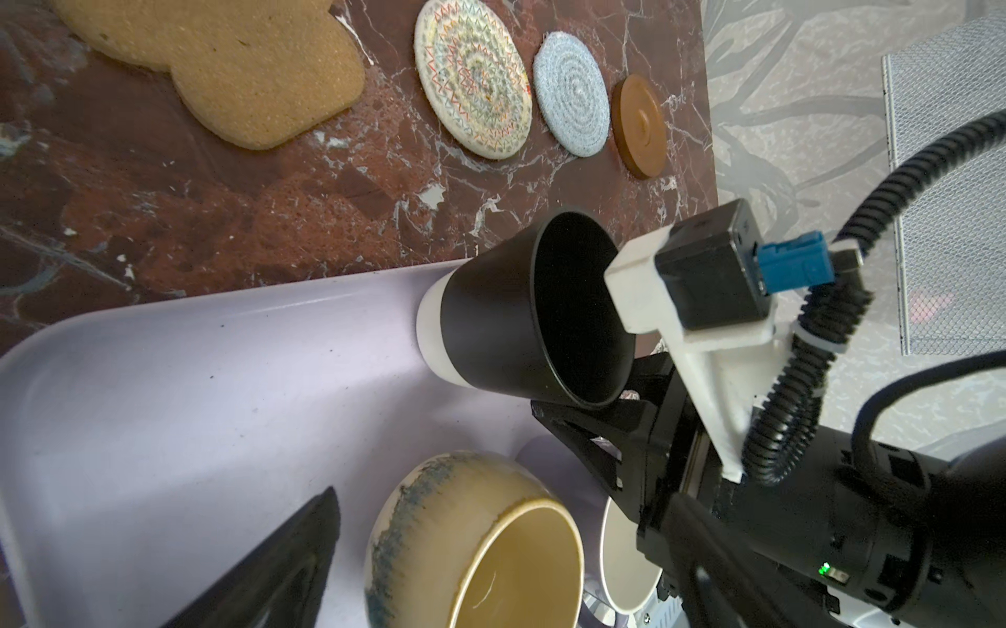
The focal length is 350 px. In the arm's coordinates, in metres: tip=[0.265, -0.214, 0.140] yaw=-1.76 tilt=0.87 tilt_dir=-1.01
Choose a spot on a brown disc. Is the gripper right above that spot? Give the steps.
Brown disc: at (637, 119)
Spot straight below the gripper: (339, 431)
Offset right in the image ≈ 0.310 m
Offset up in the image ≈ 0.284 m
Image right, in the arm's axes = (cos(yaw), sin(yaw)) = (cos(-1.76), sin(-1.76)) = (-0.188, -0.982)
Image up, in the arm's axes = (-sin(yaw), cos(yaw)) = (0.982, -0.188)
Move = offset right · image right + offset up · image up = 0.310 · (-0.188, -0.982) + 0.284 · (0.982, -0.188) = (0.221, -0.358) m
New position = tip + move = (0.265, -0.214) + (0.221, -0.358) = (0.486, -0.572) m
Distance to move = √(0.221² + (-0.358)²) = 0.421 m
Lined up (within 0.02 m)? 0.421 ≥ 0.02, so no
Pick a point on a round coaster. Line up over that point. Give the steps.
Round coaster: at (571, 90)
Spot straight below the gripper: (339, 431)
Offset right in the image ≈ 0.193 m
Offset up in the image ≈ 0.265 m
Image right, in the arm's axes = (cos(yaw), sin(yaw)) = (cos(-1.76), sin(-1.76)) = (-0.188, -0.982)
Image up, in the arm's axes = (-sin(yaw), cos(yaw)) = (0.982, -0.188)
Move = offset right · image right + offset up · image up = 0.193 · (-0.188, -0.982) + 0.265 · (0.982, -0.188) = (0.224, -0.239) m
New position = tip + move = (0.265, -0.214) + (0.224, -0.239) = (0.489, -0.453) m
Distance to move = √(0.224² + (-0.239)²) = 0.328 m
Lined up already (within 0.02 m)? 0.328 ≥ 0.02, so no
